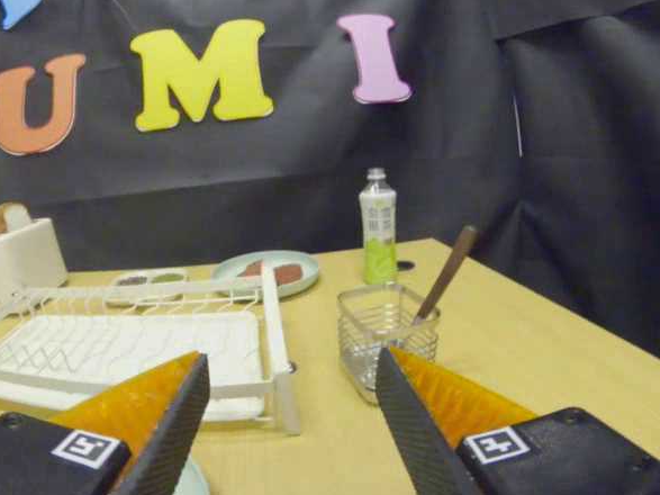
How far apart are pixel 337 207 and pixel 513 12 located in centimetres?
86.7

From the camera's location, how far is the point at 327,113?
2.780ft

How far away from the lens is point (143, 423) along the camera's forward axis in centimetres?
8.4

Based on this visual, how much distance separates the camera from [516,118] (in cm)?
92.7

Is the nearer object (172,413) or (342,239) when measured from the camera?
(172,413)

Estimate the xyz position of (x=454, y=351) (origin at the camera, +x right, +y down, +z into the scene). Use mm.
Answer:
(148, 143, 394)

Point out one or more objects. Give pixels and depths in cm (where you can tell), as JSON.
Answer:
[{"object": "green-labelled bottle", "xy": [378, 228], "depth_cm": 58.7}, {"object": "brown-handled spoon", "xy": [446, 271], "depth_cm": 30.1}, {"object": "clear wire-mesh basket", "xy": [383, 336]}, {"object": "white toaster", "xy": [14, 254], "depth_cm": 45.3}, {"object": "white wire dish rack", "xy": [102, 339]}]

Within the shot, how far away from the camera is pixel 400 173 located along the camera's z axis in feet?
3.08

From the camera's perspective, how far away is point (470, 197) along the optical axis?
0.99m

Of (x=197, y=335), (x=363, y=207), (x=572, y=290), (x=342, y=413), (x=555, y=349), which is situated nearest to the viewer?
(x=342, y=413)

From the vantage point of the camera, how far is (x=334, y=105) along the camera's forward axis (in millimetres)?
846

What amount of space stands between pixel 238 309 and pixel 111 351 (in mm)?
200

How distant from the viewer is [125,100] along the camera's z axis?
28.19 inches

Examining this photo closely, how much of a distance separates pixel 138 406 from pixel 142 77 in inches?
35.92

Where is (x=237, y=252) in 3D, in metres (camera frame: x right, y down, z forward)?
(-0.226, 0.017, 0.875)

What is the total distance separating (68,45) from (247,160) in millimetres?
646

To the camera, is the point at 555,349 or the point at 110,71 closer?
the point at 555,349

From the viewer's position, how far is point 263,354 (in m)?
0.41
